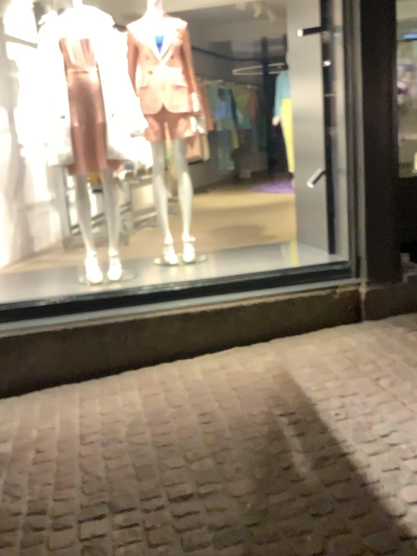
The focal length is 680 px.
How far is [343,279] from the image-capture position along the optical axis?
412 centimetres

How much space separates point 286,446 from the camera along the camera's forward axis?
277 centimetres

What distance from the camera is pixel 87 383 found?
147 inches

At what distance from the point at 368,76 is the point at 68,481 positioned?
2.71 m

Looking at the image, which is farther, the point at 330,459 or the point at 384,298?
the point at 384,298

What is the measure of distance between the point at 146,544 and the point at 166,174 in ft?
8.86

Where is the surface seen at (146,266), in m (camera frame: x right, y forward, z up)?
(-0.39, 4.33, 0.07)

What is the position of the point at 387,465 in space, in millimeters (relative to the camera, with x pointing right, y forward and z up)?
(658, 2522, -689)

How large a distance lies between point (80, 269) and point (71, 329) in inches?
19.4

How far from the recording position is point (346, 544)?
83.5 inches

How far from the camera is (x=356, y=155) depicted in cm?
397

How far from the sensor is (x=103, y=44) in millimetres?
4002

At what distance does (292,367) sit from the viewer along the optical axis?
139 inches

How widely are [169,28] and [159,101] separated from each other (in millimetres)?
495

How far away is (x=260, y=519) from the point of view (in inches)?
91.2

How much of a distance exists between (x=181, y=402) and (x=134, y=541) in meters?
1.07

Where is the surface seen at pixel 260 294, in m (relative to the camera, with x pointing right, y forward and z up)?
(0.31, 3.97, -0.10)

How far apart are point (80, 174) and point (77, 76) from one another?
57cm

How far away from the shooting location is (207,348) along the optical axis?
3.93 m
